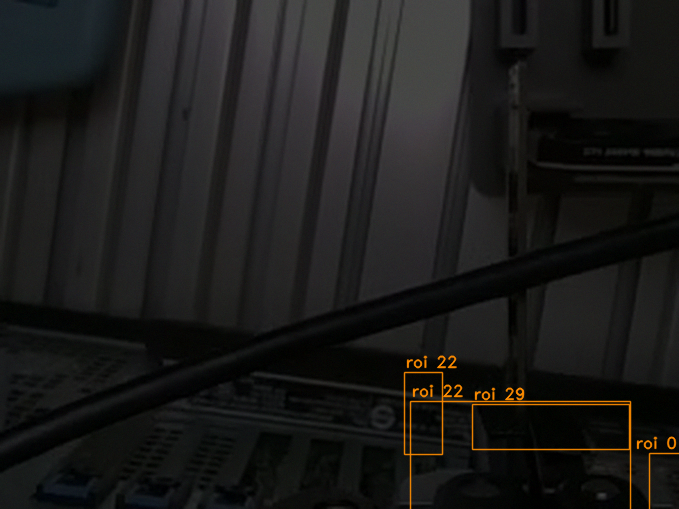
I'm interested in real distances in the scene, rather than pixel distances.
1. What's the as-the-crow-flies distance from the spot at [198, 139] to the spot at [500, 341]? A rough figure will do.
About 153 mm.
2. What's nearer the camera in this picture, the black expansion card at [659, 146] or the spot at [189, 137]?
The black expansion card at [659, 146].
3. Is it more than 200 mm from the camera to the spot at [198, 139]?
Yes.
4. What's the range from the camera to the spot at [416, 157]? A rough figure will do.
About 373 mm.
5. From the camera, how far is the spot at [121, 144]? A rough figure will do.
About 379 mm.
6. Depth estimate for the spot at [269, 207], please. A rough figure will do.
About 379 mm.
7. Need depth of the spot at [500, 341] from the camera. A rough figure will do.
About 381 mm.
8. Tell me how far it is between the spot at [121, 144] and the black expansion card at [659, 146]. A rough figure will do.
About 216 mm.
